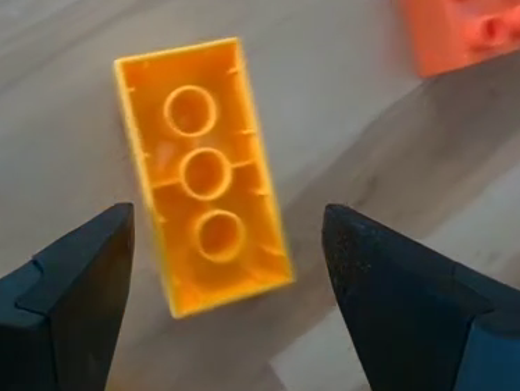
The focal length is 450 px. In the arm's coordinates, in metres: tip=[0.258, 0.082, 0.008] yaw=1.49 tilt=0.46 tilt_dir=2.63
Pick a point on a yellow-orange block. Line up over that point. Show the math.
Yellow-orange block: at (205, 178)
Where the gripper would land: (231, 225)
Error right in the image: about -0.006 m
Error up in the image: about 0.012 m
Image right, in the arm's axes = (cos(yaw), sin(yaw)) = (cos(1.49), sin(1.49)) = (0.081, 0.997)
Image up, in the arm's axes = (-sin(yaw), cos(yaw)) = (-0.997, 0.081)
Move = error right * image right + error up * image up = -0.006 * (0.081, 0.997) + 0.012 * (-0.997, 0.081) = (-0.012, -0.005) m
New position = tip + move = (0.258, 0.082) + (-0.012, -0.005) = (0.246, 0.077) m
Distance to move = sqrt((-0.012)^2 + (-0.005)^2) = 0.013 m
Lined up before the move (within 0.02 m)? 0.013 < 0.02, so yes
